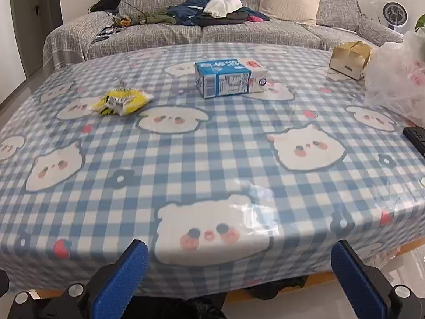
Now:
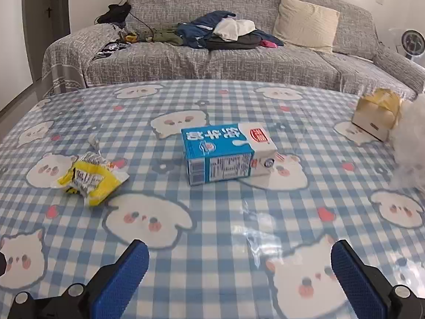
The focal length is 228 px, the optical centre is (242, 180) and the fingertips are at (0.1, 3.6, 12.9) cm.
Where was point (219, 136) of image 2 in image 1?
[224, 65]
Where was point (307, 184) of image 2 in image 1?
[293, 98]
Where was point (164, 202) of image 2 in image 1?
[185, 108]
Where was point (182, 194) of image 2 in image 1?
[198, 104]
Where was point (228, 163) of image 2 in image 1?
[232, 79]
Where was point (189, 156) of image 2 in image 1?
[204, 73]
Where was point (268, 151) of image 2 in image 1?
[261, 72]
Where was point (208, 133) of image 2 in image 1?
[215, 64]
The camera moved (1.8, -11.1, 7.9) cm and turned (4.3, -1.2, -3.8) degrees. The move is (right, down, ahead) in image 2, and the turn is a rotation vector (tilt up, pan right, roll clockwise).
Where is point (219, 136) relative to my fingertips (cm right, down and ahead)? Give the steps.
Same point in image 1: (224, 65)
Lens distortion: too large to triangulate
Depth by eye ≈ 27.7 cm
Right of the camera = (x - centre x) * depth / focal length = (219 - 242) * 27.7 / 228 = -2.8 cm
Down from the camera = (y - centre y) * depth / focal length = (136 - 180) * 27.7 / 228 = -5.3 cm
Offset = (right, down, depth) - fingertips = (-2.8, -5.3, 27.7) - (0.1, 3.6, 12.9) = (-2.9, -8.9, 14.8) cm
Is that point where the fingertips would close? no
